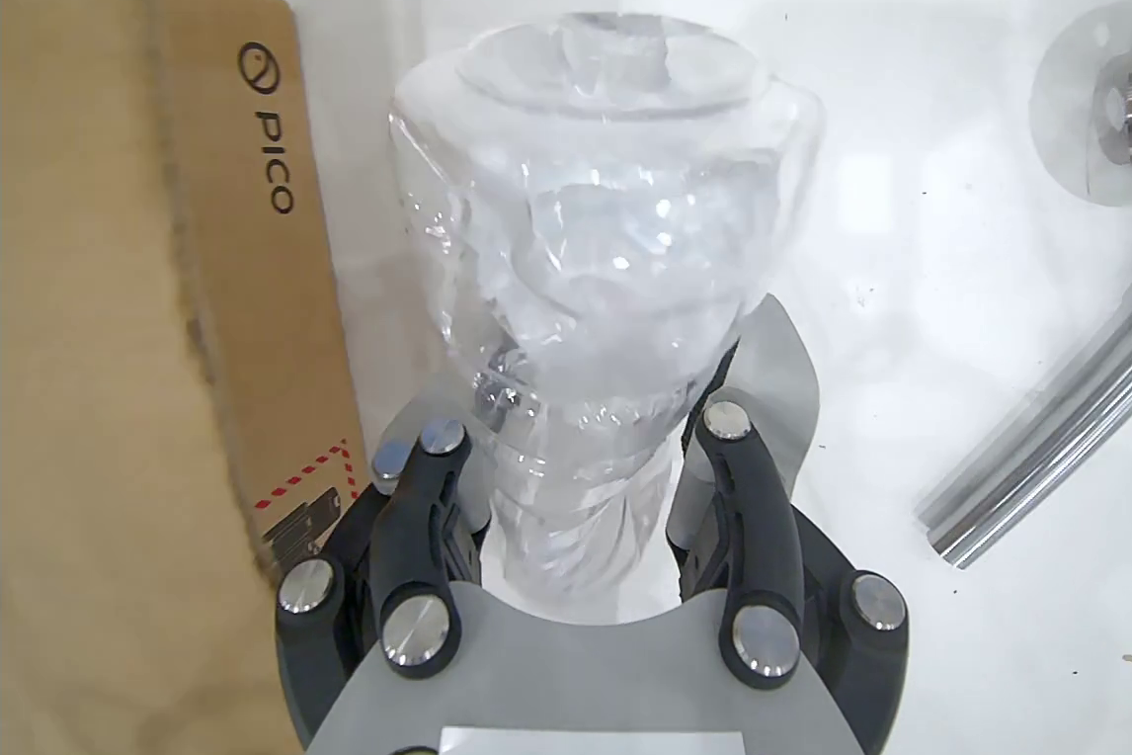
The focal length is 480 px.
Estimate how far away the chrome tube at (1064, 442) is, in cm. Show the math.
Physical size ~ 1.8 cm
Edge pixels: (1040, 417), (1082, 460)
Size in the image = sqrt((1082 - 1040)**2 + (460 - 417)**2) = 60 px
Distance from the camera = focal length * physical size / size in the image = 480 * 1.8 / 60 = 14.4 cm
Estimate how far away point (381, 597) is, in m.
0.06
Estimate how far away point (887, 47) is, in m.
0.13
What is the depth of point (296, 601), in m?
0.07
